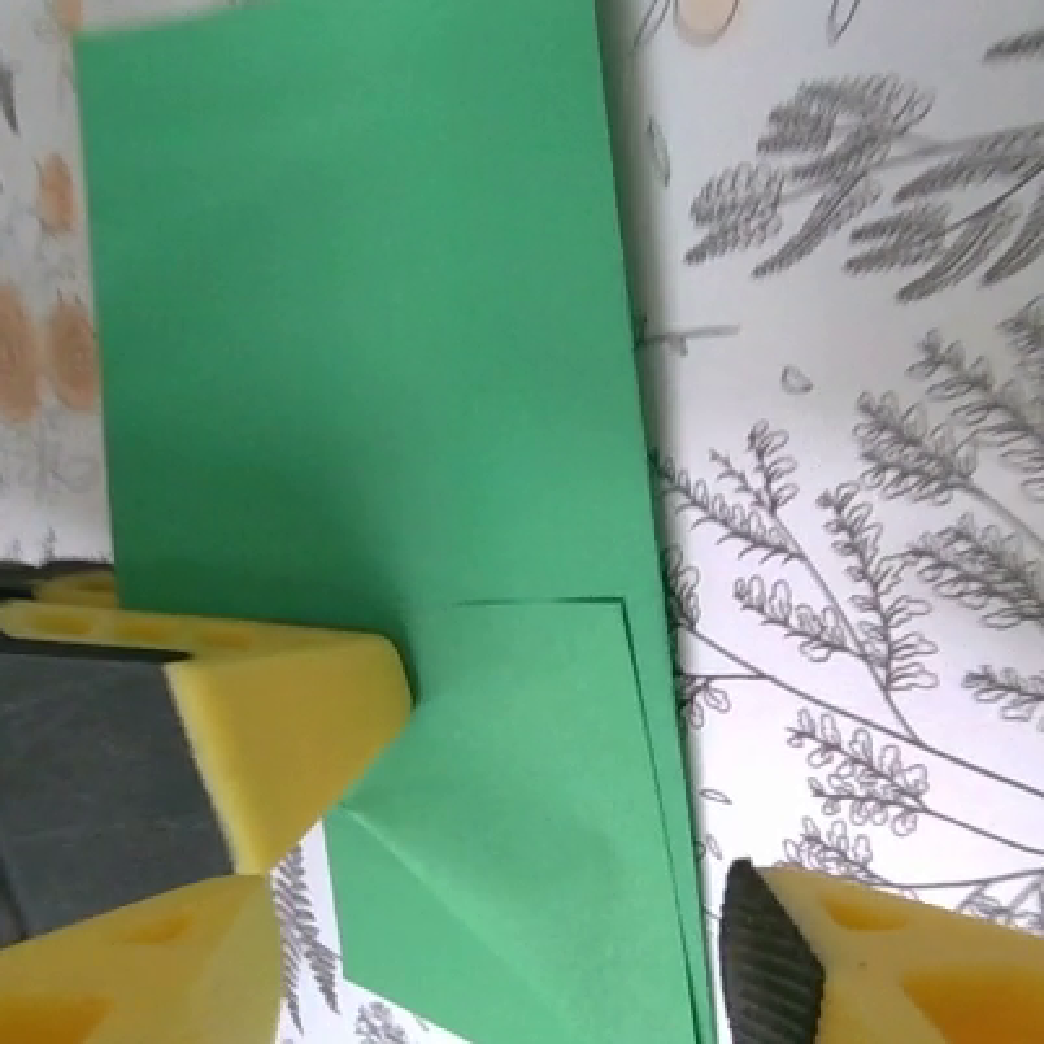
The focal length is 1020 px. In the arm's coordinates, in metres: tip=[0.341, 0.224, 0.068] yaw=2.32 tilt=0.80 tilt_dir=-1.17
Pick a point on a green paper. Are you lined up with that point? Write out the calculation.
Green paper: pixel (536, 860)
Going straight down, the gripper lands at: (807, 733)
Gap right in the picture ~ -0.044 m
Gap up in the picture ~ -0.031 m
Picture right, in the arm's axes = (cos(yaw), sin(yaw)) = (cos(2.32), sin(2.32)) = (-0.681, 0.732)
Picture up, in the arm's axes = (-sin(yaw), cos(yaw)) = (-0.732, -0.681)
Move = gap right * picture right + gap up * picture up = -0.044 * (-0.681, 0.732) + (-0.031) * (-0.732, -0.681) = (0.053, -0.011) m
New position = tip + move = (0.341, 0.224) + (0.053, -0.011) = (0.394, 0.213) m
Distance to move = sqrt(0.053**2 + (-0.011)**2) = 0.054 m
Lined up (within 0.02 m)? 0.054 >= 0.02, so no
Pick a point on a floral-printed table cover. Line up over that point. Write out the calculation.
Floral-printed table cover: pixel (969, 167)
Going straight down, the gripper lands at: (807, 733)
Gap right in the picture ~ 0.017 m
Gap up in the picture ~ 0.069 m
Picture right, in the arm's axes = (cos(yaw), sin(yaw)) = (cos(2.32), sin(2.32)) = (-0.681, 0.732)
Picture up, in the arm's axes = (-sin(yaw), cos(yaw)) = (-0.732, -0.681)
Move = gap right * picture right + gap up * picture up = 0.017 * (-0.681, 0.732) + 0.069 * (-0.732, -0.681) = (-0.062, -0.035) m
New position = tip + move = (0.341, 0.224) + (-0.062, -0.035) = (0.279, 0.189) m
Distance to move = sqrt((-0.062)**2 + (-0.035)**2) = 0.071 m
Lined up before moving (within 0.02 m)? 0.071 >= 0.02, so no
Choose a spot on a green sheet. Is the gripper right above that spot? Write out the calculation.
Green sheet: pixel (375, 427)
Going straight down, the gripper lands at: (807, 733)
Gap right in the picture ~ -0.071 m
Gap up in the picture ~ 0.038 m
Picture right, in the arm's axes = (cos(yaw), sin(yaw)) = (cos(2.32), sin(2.32)) = (-0.681, 0.732)
Picture up, in the arm's axes = (-sin(yaw), cos(yaw)) = (-0.732, -0.681)
Move = gap right * picture right + gap up * picture up = -0.071 * (-0.681, 0.732) + 0.038 * (-0.732, -0.681) = (0.021, -0.078) m
New position = tip + move = (0.341, 0.224) + (0.021, -0.078) = (0.362, 0.146) m
Distance to move = sqrt(0.021**2 + (-0.078)**2) = 0.081 m
Lined up (within 0.02 m)? 0.081 >= 0.02, so no
